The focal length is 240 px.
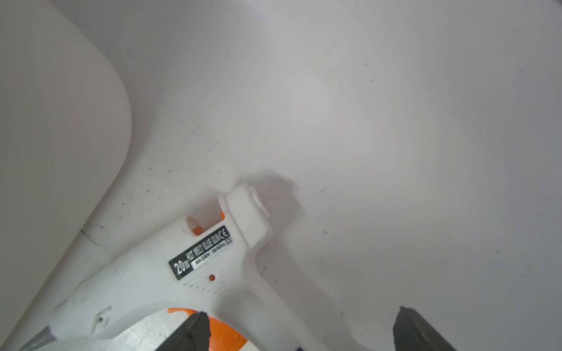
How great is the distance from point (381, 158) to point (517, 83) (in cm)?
12.1

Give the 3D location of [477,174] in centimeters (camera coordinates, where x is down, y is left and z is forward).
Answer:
(0.0, -13.2, 16.2)

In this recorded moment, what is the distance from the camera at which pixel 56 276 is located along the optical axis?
12.3 cm

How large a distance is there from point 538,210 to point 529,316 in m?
0.064

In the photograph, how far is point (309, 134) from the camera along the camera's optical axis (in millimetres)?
152

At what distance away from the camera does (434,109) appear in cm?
16.7

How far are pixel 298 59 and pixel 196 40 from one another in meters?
0.067

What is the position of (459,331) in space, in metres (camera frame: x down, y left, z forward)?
(0.088, -0.108, 0.143)

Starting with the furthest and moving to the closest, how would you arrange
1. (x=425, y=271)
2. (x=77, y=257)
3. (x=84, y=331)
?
(x=425, y=271) > (x=77, y=257) > (x=84, y=331)

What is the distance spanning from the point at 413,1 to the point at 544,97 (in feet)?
0.380

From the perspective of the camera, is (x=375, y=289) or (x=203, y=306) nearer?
(x=203, y=306)

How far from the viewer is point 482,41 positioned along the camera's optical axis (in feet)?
0.592

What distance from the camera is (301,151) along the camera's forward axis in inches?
5.90

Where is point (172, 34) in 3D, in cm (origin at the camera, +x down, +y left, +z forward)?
(-8.3, 6.9, 15.0)

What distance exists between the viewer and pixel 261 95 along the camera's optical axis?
15.2 centimetres

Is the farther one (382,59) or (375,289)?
(382,59)

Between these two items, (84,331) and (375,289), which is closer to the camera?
(84,331)

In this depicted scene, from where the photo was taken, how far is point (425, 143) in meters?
0.162

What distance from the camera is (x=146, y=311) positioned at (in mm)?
100

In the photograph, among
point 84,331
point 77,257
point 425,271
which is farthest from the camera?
point 425,271

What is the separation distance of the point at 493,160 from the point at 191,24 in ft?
0.717

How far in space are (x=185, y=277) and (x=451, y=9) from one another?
0.804ft

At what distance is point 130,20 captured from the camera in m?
0.149
